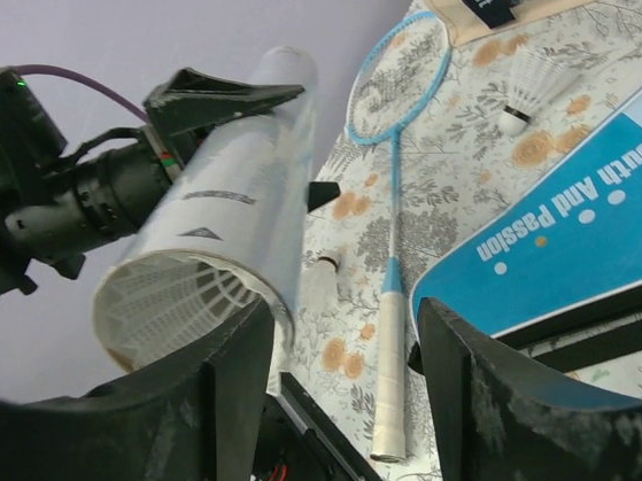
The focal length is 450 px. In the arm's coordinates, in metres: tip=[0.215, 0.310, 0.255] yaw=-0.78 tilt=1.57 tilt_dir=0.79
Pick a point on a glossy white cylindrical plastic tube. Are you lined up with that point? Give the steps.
Glossy white cylindrical plastic tube: at (223, 202)
Where the gripper would land if lowered vertically: (633, 453)
Offset right in the picture ≈ -0.017 m
Offset up in the picture ≈ 0.036 m
Picture right, in the arm's axes = (cos(yaw), sin(yaw)) = (cos(-0.78), sin(-0.78)) = (0.711, -0.703)
Picture up, in the arm's axes = (-sin(yaw), cos(yaw)) = (0.703, 0.711)
Move = offset right * picture right + offset up * picture up = -0.017 * (0.711, -0.703) + 0.036 * (0.703, 0.711) = (0.013, 0.038) m
New position = tip + move = (0.215, 0.310) + (0.013, 0.038) = (0.228, 0.348) m
Distance to move = sqrt(0.013^2 + 0.038^2) = 0.040 m
Lined up (within 0.02 m)? 0.040 >= 0.02, so no
